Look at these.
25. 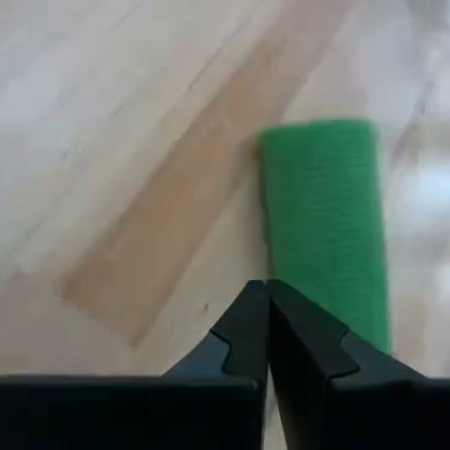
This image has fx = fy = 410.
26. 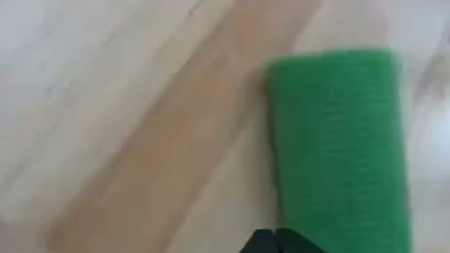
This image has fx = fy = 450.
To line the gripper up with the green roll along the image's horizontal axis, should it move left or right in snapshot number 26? right
